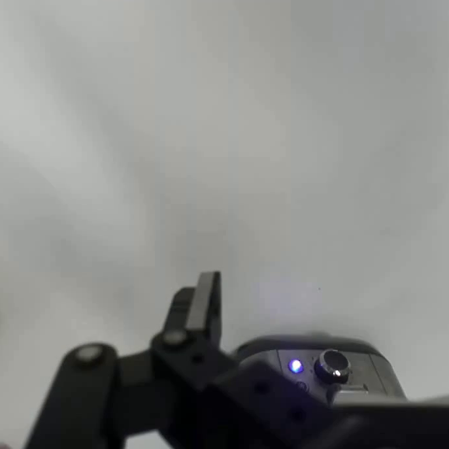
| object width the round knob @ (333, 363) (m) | 0.027 |
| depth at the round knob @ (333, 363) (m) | 0.380 |
